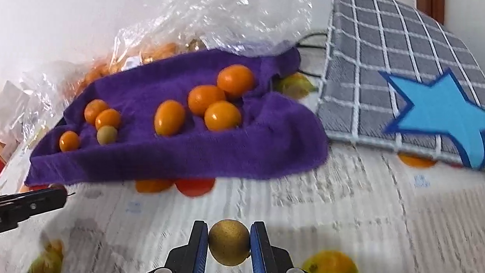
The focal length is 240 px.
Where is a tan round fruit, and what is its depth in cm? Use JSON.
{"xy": [229, 237], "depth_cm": 11.5}
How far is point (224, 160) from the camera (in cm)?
19.1
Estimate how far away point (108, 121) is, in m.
0.274
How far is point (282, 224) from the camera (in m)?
0.159
